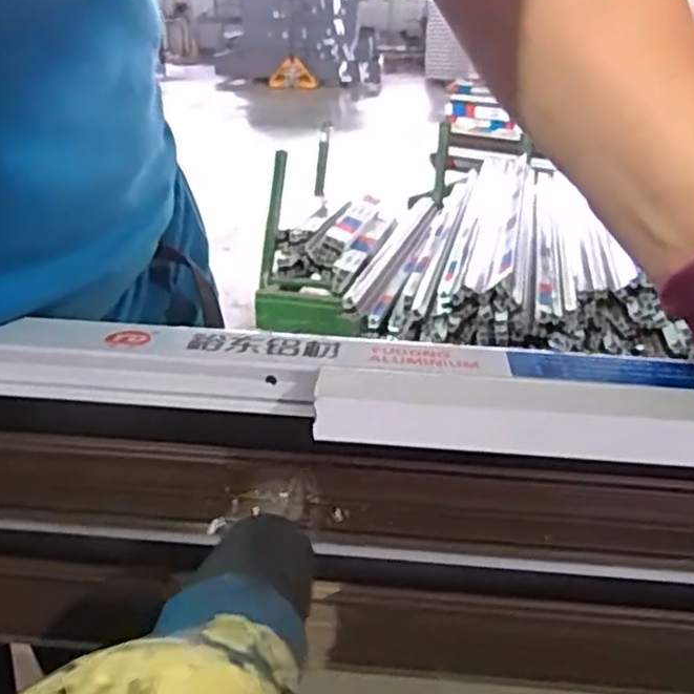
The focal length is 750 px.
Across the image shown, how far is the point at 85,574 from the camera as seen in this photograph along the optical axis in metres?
0.339

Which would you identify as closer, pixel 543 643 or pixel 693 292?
pixel 693 292

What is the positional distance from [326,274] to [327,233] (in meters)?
0.173

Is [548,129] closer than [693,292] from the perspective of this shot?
No

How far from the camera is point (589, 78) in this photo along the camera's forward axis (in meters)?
0.291

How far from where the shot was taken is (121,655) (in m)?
0.186

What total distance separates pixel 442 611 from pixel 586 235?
1.717 metres

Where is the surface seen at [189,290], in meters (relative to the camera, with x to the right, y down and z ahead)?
(-0.097, -0.036, 0.473)

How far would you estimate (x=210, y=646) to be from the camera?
0.191 meters

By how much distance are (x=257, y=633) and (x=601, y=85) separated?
0.233 metres

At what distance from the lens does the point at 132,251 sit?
0.372m

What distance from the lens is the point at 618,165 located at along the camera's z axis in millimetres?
294

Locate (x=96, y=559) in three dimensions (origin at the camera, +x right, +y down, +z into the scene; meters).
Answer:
(-0.110, 0.093, 0.339)

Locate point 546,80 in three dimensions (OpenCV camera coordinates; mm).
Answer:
(83, -111, 307)

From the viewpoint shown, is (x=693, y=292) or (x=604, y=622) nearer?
(x=693, y=292)

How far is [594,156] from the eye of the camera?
0.302 m

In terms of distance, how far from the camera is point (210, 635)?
7.65 inches

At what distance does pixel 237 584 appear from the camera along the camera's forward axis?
0.217 metres

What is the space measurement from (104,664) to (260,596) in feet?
0.154

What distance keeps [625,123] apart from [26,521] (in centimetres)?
30.1

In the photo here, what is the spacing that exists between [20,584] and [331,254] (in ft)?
6.481
